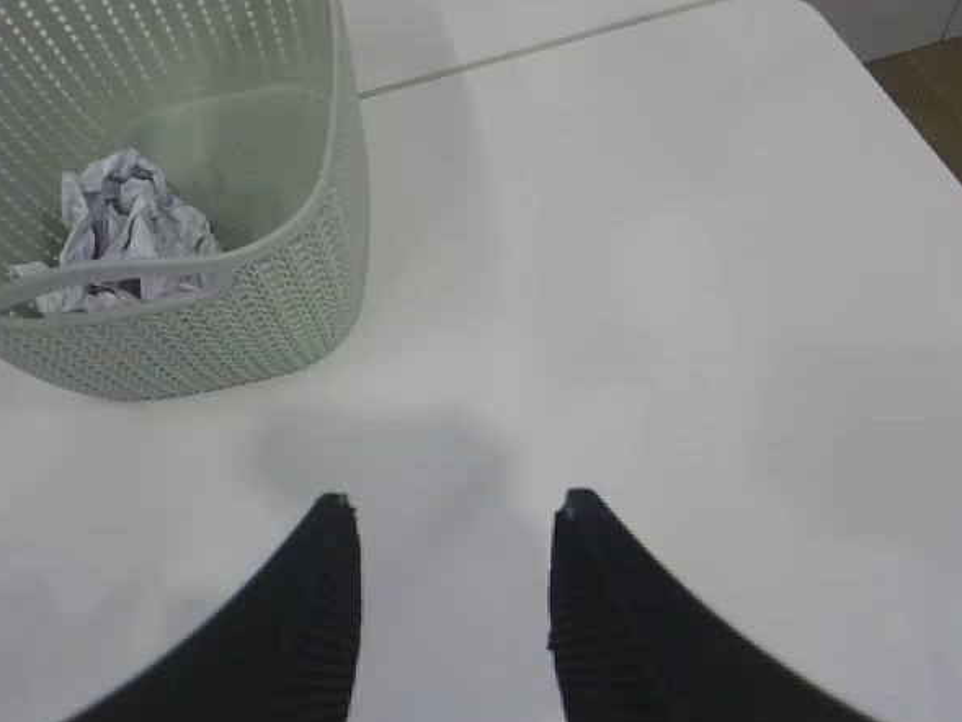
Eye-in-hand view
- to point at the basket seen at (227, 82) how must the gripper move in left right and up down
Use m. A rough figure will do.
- left by 0.11 meters; up by 0.03 meters
